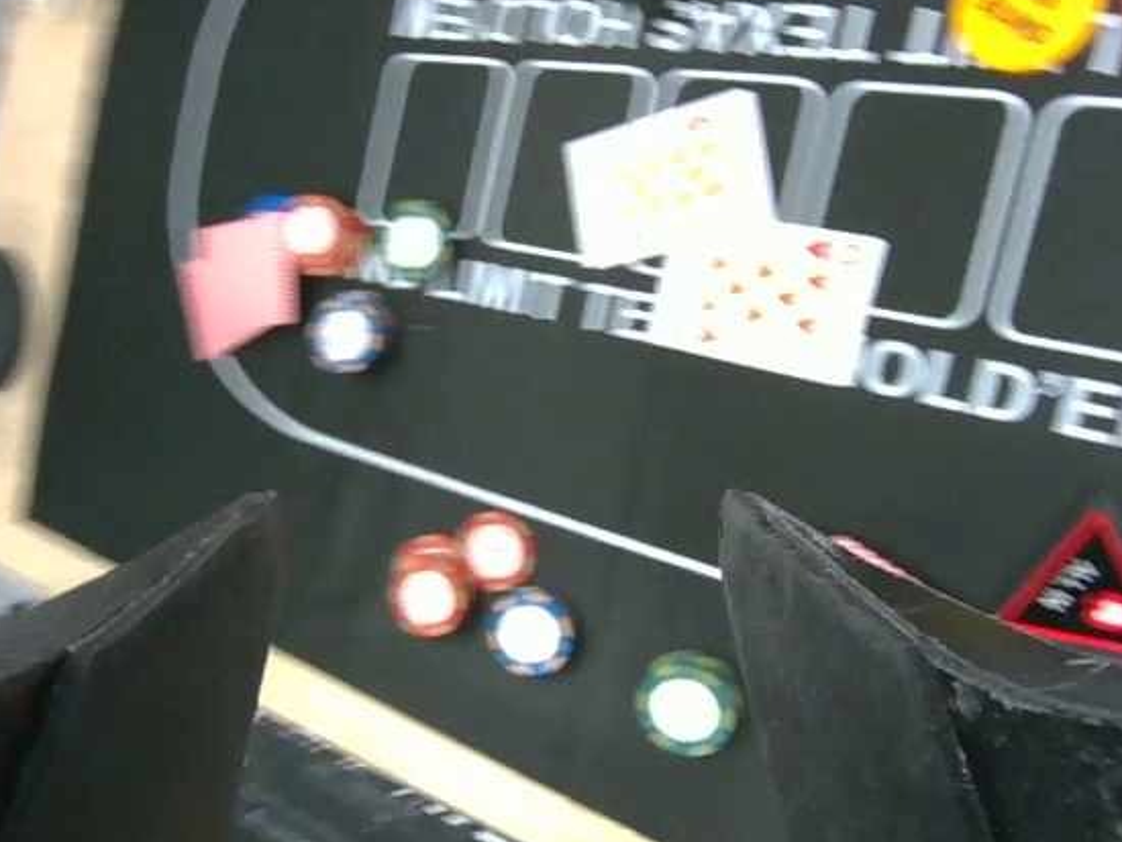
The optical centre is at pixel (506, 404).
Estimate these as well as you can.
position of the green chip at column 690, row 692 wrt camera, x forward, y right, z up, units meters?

(0.385, 0.080, -0.126)

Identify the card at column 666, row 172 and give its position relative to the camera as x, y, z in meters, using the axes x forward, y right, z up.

(0.408, 0.074, 0.107)

